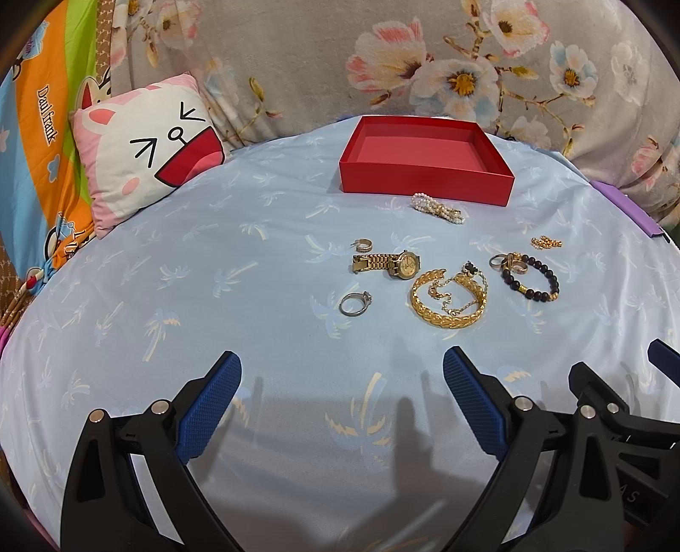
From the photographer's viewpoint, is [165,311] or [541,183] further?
[541,183]

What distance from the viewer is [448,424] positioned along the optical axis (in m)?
0.120

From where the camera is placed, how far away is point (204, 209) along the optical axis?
36.3 centimetres

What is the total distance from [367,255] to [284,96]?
51.6cm

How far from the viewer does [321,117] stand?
54.9cm

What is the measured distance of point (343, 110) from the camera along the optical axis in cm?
53.3

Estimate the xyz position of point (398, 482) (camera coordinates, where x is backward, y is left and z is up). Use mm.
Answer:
(-99, -29, -104)

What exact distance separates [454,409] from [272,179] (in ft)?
1.378

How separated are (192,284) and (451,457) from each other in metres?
0.252

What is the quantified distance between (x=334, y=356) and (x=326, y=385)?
22 millimetres

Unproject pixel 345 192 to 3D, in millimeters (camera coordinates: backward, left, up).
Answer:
(-357, -8, 118)

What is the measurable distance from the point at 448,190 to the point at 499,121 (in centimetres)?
39.6

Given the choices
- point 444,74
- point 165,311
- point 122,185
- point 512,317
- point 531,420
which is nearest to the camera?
point 531,420

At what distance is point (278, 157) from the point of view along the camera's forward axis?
483mm

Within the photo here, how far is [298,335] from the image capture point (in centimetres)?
17.7

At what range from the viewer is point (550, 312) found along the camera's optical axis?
0.547 ft

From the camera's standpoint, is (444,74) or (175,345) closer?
(175,345)

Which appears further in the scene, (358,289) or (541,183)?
(541,183)

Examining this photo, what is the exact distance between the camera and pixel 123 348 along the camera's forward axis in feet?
0.542

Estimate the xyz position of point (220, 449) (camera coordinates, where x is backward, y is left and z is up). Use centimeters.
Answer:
(-11.4, 6.8, -9.9)

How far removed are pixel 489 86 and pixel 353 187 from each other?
17.68 inches

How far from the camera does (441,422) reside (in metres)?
0.121

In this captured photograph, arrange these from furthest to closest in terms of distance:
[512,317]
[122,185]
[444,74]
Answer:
[444,74], [122,185], [512,317]
